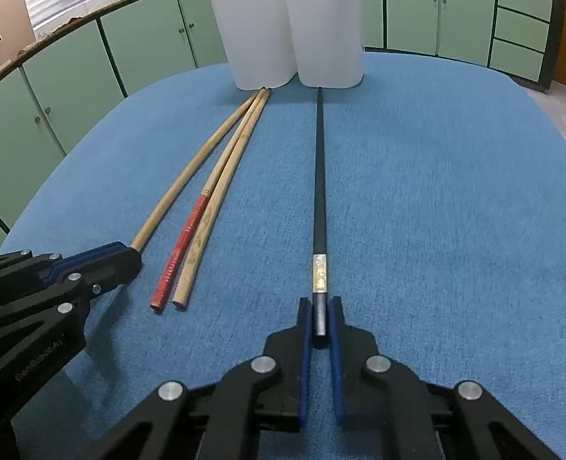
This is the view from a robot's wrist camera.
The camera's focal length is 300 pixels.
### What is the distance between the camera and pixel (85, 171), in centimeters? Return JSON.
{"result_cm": 26.5}

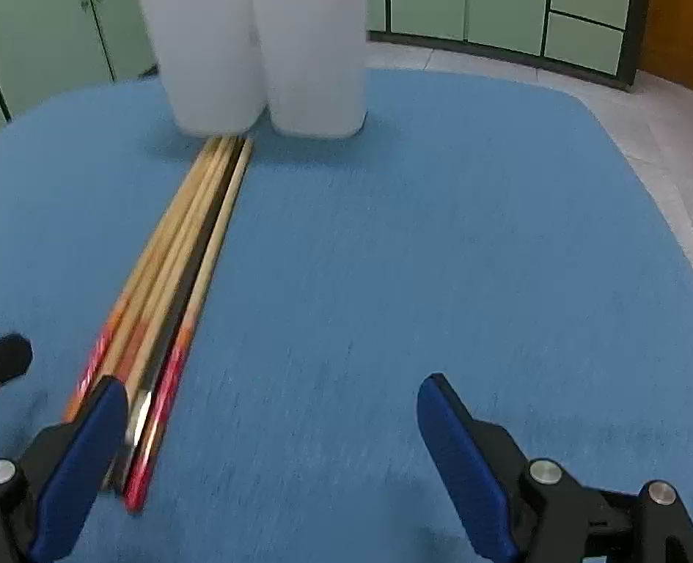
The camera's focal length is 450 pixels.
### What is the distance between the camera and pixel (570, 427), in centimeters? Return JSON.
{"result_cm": 15.3}

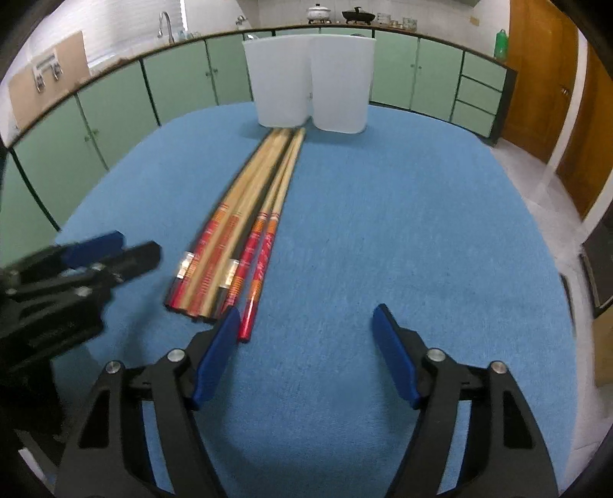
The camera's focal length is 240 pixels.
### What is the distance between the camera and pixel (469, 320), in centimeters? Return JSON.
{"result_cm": 11.3}

